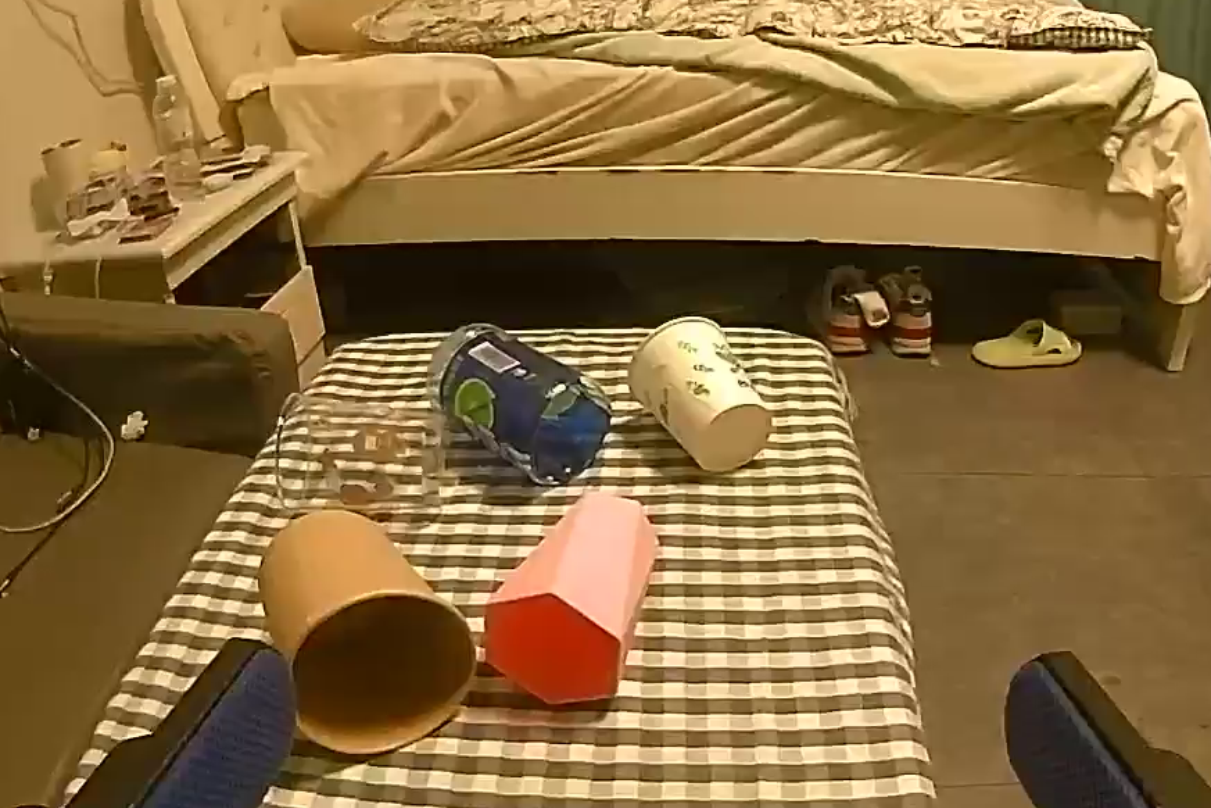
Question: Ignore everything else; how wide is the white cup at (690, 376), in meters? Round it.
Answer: 0.06

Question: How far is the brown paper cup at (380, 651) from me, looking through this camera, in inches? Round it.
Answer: 15

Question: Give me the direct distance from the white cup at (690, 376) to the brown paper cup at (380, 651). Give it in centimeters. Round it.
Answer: 24

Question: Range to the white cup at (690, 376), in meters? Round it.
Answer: 0.52

